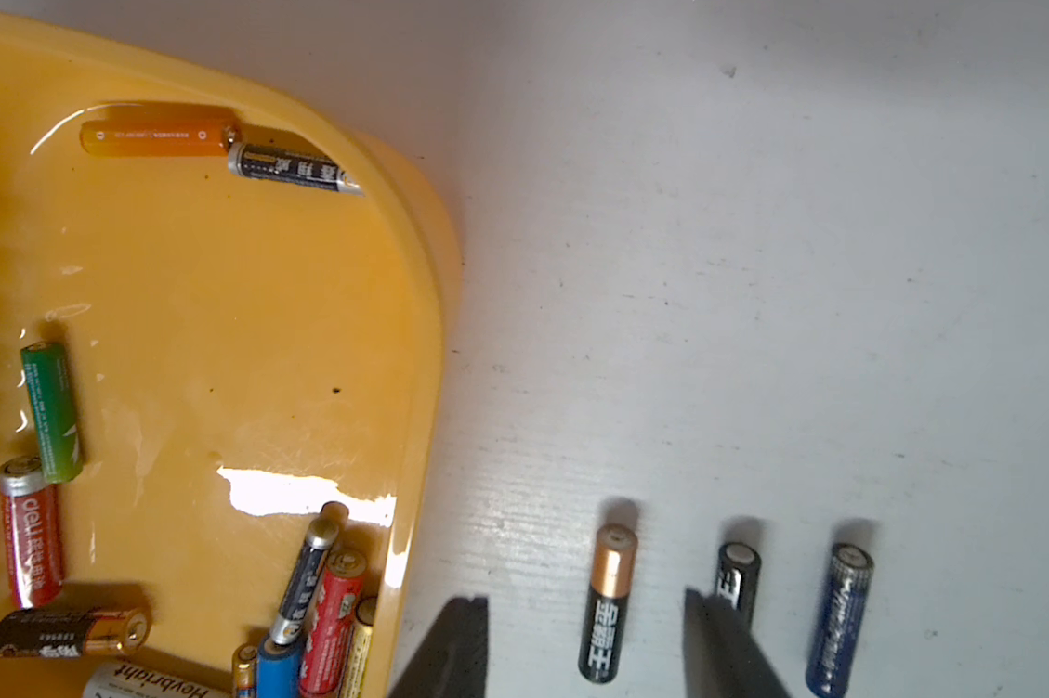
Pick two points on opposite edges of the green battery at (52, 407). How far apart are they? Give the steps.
Physical span ≈ 4.3 cm
Edges: (40, 343), (67, 480)
Apparent span = √((67 - 40)² + (480 - 343)²) = 140 px
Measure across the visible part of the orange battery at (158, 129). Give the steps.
Physical span ≈ 4.6 cm
Edges: (81, 129), (238, 129)
Apparent span = 238 - 81 = 157 px
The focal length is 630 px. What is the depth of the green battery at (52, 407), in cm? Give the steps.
Depth = focal length × physical span / apparent span = 630 × 4.3 / 140 = 19.4 cm
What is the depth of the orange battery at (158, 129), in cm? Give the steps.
Depth = focal length × physical span / apparent span = 630 × 4.6 / 157 = 18.5 cm
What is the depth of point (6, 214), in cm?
19.2
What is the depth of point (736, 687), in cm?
7.3
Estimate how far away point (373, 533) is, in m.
0.21
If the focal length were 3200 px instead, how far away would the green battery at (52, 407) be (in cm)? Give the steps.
Depth = focal length × physical span / apparent span = 3200 × 4.3 / 140 = 98.3 cm
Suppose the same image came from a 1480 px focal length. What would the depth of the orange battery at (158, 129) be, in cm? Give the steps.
Depth = focal length × physical span / apparent span = 1480 × 4.6 / 157 = 43.4 cm
